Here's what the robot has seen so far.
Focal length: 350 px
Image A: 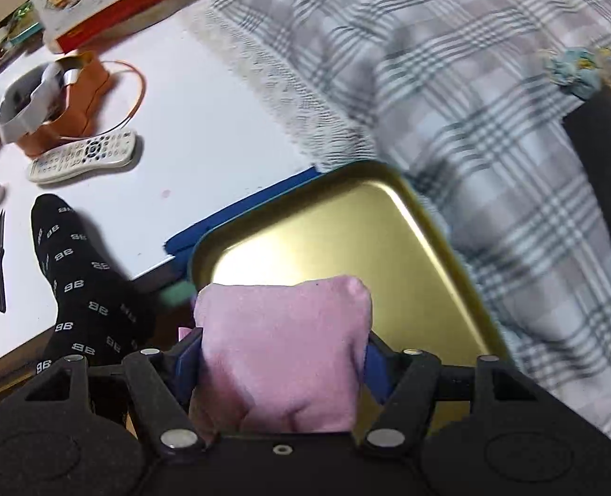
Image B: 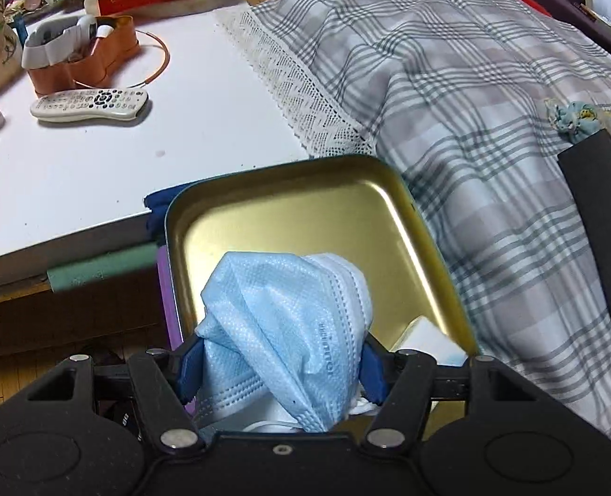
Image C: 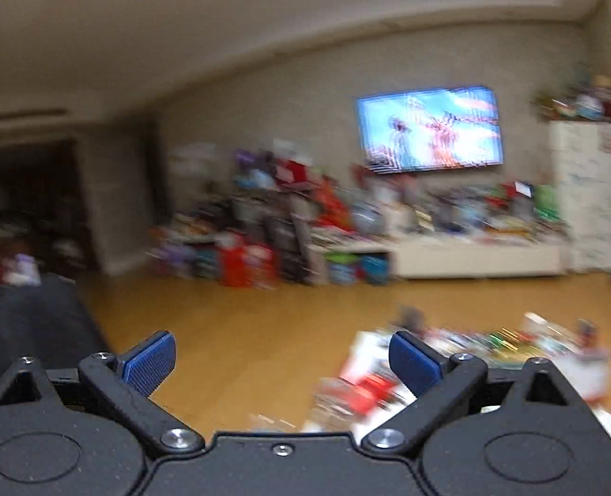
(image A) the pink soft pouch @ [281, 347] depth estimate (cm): 12
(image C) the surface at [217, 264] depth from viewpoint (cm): 344
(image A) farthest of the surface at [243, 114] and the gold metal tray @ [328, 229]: surface at [243, 114]
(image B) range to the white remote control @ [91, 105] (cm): 34
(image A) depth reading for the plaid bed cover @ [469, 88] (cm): 26
